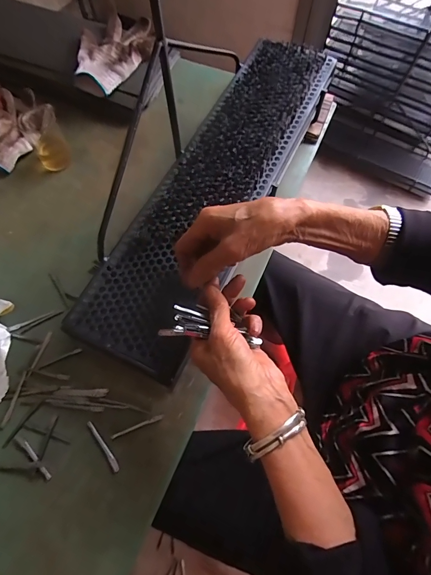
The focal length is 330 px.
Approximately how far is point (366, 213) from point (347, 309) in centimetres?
20.8

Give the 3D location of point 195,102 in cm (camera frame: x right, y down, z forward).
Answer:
(-4.0, -37.0, 66.3)

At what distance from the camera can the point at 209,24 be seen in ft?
4.892

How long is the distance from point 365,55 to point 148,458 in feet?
4.958

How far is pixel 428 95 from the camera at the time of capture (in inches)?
48.45

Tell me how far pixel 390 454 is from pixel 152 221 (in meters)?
0.373

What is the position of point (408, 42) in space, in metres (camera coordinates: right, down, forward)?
(0.661, -0.840, 1.134)

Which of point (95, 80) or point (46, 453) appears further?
point (95, 80)

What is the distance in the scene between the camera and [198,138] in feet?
1.639

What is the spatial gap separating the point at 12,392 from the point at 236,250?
0.341 metres

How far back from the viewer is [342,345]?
49.9 centimetres

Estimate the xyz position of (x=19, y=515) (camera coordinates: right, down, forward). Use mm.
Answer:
(-218, 254, 369)

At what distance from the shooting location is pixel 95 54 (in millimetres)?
607

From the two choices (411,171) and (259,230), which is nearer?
(259,230)

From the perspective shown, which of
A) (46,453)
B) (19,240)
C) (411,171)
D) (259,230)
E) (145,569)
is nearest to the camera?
(259,230)

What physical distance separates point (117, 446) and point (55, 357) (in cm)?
14.2

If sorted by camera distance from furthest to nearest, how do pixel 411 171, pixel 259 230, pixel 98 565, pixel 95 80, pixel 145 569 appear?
1. pixel 411 171
2. pixel 145 569
3. pixel 95 80
4. pixel 98 565
5. pixel 259 230

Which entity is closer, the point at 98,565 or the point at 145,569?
the point at 98,565

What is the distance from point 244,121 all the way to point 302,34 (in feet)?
3.830

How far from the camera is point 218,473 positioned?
1.607 ft

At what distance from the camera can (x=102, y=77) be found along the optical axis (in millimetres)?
589

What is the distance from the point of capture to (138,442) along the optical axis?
39.9 cm

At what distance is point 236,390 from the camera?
285mm
